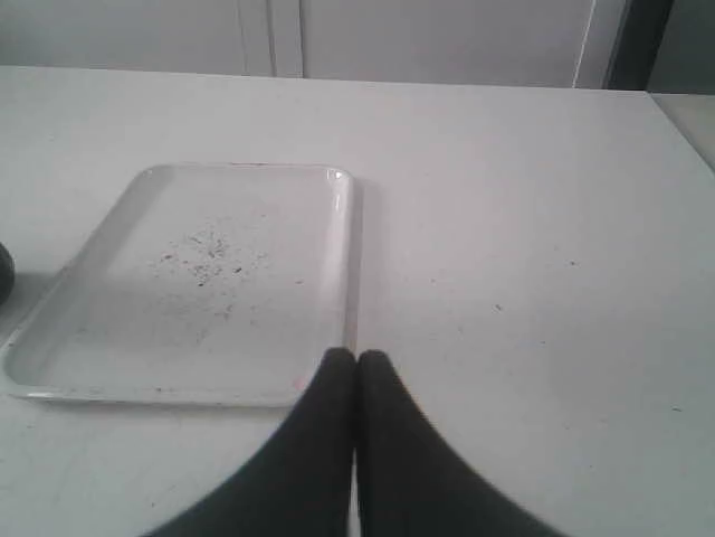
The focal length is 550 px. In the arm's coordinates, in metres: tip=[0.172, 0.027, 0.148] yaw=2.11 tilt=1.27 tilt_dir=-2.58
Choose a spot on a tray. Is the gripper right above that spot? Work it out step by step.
Tray: pixel (341, 257)
Going straight down, the gripper lands: below the image
Offset right in the image ≈ -0.015 m
Offset up in the image ≈ 0.241 m
Image right, in the arm's axes = (cos(yaw), sin(yaw)) = (cos(2.11), sin(2.11)) = (-0.513, 0.858)
Image up, in the arm's axes = (-sin(yaw), cos(yaw)) = (-0.858, -0.513)
Move = offset right * image right + offset up * image up = -0.015 * (-0.513, 0.858) + 0.241 * (-0.858, -0.513) = (-0.199, -0.137) m
Target = tip + move = (0.172, 0.027) + (-0.199, -0.137) = (-0.027, -0.110) m
Distance to move = sqrt((-0.199)^2 + (-0.137)^2) = 0.242 m
Lined up (within 0.02 m)? 0.242 >= 0.02, so no
